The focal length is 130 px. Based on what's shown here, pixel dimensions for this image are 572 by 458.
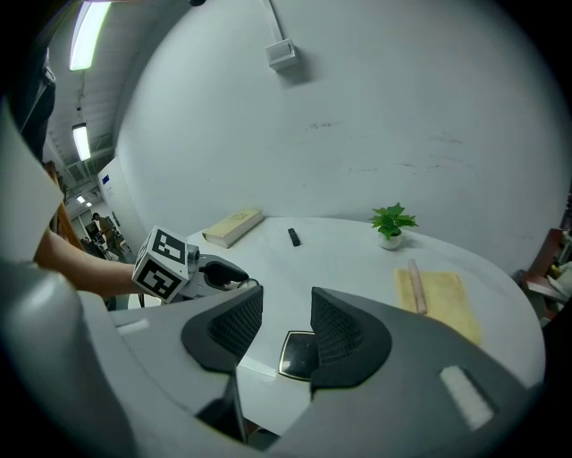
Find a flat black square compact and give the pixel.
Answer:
(299,354)

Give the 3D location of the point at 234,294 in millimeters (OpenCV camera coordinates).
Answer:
(-35, 47, 83)

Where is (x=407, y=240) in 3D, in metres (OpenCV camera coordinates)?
(0.329, 0.040, 0.294)

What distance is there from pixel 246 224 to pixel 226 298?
44.0cm

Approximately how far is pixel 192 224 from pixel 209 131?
2.265 feet

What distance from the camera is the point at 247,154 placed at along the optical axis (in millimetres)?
484

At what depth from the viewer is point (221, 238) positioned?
1.381 ft

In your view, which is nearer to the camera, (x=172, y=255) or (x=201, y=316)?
(x=201, y=316)

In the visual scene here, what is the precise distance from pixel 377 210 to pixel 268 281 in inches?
12.08

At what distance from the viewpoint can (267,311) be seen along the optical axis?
0.221m

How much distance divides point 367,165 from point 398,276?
0.325 meters

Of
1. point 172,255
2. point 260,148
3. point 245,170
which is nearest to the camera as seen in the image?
point 172,255

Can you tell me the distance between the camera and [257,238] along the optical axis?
0.458m

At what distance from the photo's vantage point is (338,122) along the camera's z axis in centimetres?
33.2

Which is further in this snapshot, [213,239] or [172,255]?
[213,239]

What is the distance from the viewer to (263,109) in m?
0.378

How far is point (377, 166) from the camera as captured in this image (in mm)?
353

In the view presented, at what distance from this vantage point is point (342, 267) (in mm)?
280
